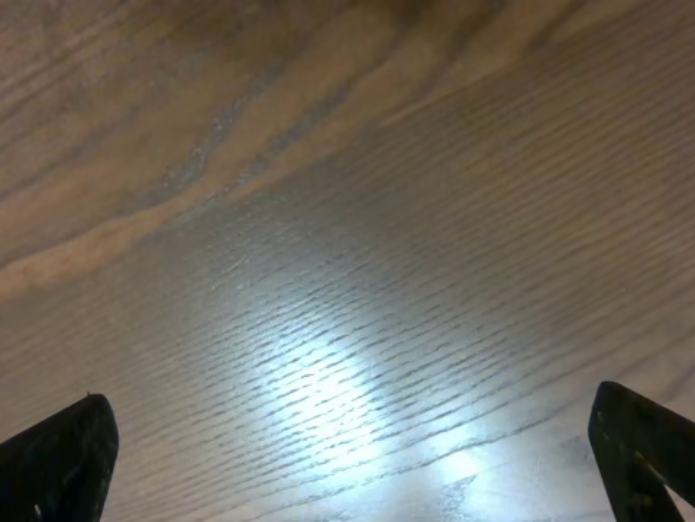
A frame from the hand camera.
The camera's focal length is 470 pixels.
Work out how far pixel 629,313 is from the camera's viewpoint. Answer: around 8.7 inches
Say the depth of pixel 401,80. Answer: around 7.7 inches
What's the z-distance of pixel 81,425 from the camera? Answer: around 3.3 inches
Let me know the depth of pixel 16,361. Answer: around 9.2 inches
